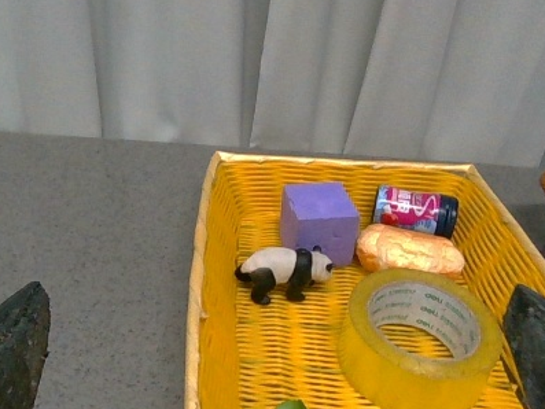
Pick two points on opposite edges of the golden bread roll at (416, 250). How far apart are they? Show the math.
Actual size ≈ 9.2 cm
Opposite edges: (357, 246), (461, 254)
Size in pixels = √((461 - 357)² + (254 - 246)²) = 104 px
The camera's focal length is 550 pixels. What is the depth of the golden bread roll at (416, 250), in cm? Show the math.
Depth = focal length × actual size / size in pixels = 550 × 9.2 / 104 = 48.7 cm
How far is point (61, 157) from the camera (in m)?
0.693
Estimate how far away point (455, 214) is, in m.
0.531
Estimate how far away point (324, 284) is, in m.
0.510
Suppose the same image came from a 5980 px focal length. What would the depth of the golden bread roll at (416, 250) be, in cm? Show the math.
Depth = focal length × actual size / size in pixels = 5980 × 9.2 / 104 = 529.0 cm
